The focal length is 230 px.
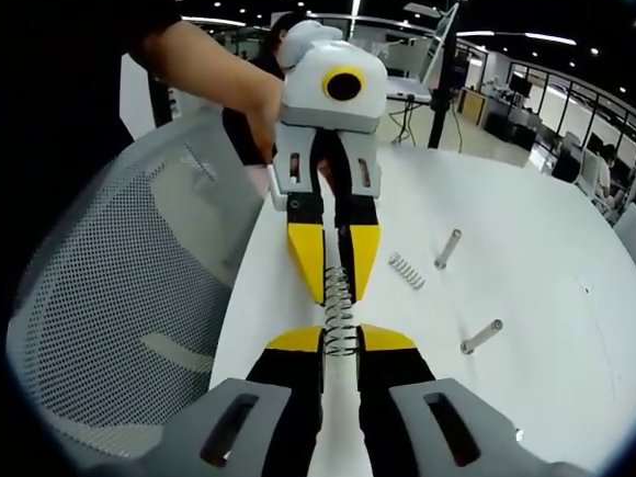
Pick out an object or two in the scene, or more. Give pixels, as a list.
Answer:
- mesh chair [114, 297]

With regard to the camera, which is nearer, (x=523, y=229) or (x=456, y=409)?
(x=456, y=409)

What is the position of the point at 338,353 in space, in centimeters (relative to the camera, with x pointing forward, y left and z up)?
(11.5, -1.0, -6.2)

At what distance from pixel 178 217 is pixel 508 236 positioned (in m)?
0.489

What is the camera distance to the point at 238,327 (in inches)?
8.36

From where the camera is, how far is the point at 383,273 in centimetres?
26.3

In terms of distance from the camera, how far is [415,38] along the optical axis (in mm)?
3506

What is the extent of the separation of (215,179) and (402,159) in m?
0.403

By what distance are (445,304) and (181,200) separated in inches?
12.56

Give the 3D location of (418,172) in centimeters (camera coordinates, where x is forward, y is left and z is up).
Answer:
(44.3, -21.0, 13.7)

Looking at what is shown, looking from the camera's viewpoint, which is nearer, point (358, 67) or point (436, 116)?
point (358, 67)

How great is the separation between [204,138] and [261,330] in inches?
9.73

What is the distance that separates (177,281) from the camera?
20.6cm

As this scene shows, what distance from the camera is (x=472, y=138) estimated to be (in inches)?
121.81

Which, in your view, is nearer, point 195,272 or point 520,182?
point 195,272

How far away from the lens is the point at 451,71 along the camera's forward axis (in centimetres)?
45.6

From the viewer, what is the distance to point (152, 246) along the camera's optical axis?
18.8 cm

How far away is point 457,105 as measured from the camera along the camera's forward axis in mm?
4129
